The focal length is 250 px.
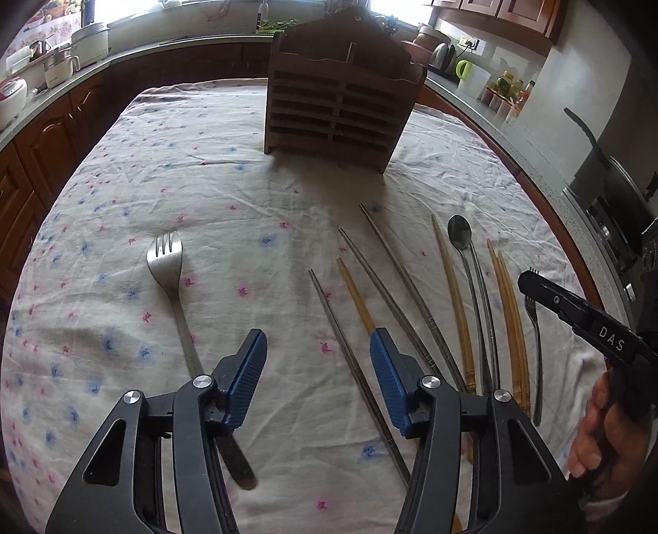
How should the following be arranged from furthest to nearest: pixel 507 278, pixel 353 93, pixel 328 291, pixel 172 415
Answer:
pixel 507 278, pixel 353 93, pixel 328 291, pixel 172 415

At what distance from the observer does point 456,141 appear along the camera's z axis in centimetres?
42.4

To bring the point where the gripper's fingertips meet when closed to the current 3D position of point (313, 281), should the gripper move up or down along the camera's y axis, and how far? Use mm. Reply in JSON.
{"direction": "up", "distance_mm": 26}

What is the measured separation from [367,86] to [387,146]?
73mm

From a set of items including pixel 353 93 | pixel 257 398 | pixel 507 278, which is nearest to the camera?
pixel 257 398

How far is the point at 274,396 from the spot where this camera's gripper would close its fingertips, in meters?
0.044

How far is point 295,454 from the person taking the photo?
114 millimetres

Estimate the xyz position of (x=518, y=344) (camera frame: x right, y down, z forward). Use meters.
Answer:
(0.193, 0.072, 0.177)

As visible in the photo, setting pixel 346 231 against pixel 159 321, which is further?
pixel 346 231

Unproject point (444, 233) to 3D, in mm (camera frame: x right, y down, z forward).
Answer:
(132, -37, 237)

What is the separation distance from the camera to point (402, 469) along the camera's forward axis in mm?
114

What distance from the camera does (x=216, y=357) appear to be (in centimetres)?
13.6

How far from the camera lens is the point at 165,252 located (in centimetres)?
15.5

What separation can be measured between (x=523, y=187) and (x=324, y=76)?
0.528m

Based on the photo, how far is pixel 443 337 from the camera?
0.564ft

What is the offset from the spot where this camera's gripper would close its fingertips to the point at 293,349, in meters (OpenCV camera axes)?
(-0.014, 0.014, 0.018)

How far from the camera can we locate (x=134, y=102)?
31.8cm

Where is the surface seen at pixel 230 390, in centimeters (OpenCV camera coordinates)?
(-2.9, 4.0, 7.4)

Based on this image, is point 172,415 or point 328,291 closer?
point 172,415

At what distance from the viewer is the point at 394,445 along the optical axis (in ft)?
0.404

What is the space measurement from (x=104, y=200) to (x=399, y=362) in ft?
0.922

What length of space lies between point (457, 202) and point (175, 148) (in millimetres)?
349

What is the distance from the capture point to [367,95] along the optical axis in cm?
19.9

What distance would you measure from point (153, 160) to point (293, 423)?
0.943 ft

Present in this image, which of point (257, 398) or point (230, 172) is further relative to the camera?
point (230, 172)

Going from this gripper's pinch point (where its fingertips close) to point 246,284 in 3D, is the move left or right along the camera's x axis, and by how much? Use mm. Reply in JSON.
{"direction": "left", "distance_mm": 46}

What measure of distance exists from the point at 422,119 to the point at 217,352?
564 mm
